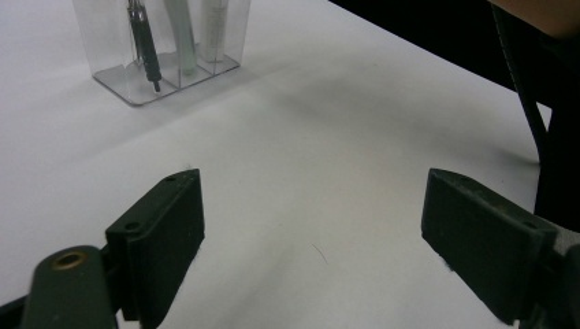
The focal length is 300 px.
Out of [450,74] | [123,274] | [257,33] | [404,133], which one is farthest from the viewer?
[450,74]

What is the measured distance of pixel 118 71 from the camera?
21.7 cm

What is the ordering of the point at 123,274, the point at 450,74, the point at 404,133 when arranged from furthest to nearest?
1. the point at 450,74
2. the point at 404,133
3. the point at 123,274

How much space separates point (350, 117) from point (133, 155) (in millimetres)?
197

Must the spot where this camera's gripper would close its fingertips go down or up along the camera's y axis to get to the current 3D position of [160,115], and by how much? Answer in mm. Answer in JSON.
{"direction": "up", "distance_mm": 44}

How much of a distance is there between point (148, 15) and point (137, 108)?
0.07m

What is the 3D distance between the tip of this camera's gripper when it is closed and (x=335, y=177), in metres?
0.12

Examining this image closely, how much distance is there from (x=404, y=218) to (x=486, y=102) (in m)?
0.30

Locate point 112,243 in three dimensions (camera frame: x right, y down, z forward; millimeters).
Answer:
(-38, 17, 64)

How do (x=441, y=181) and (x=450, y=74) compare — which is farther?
(x=450, y=74)

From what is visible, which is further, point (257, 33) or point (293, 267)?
point (257, 33)

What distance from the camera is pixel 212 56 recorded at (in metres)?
0.27

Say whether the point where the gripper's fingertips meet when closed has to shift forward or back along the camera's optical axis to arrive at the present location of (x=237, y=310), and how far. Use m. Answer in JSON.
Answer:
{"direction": "forward", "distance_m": 0.032}

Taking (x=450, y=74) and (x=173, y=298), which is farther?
(x=450, y=74)

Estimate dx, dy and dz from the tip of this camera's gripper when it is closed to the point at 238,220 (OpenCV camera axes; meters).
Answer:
(-0.041, 0.028, 0.069)

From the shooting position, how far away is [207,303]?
143 mm

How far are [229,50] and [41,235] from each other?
0.684ft

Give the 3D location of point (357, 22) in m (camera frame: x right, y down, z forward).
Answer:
(0.121, -0.246, 0.514)

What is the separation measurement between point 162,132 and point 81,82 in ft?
0.28

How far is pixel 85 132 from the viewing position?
200mm

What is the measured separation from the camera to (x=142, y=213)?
0.07m

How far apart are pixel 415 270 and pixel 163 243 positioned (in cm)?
16.7

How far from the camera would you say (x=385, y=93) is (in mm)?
350

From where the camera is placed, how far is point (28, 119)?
7.70 inches

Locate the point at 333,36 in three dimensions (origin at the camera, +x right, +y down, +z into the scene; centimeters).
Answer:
(6.6, -19.0, 44.0)

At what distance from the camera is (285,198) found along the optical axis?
20.2 centimetres

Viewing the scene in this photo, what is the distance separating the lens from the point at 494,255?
0.07m
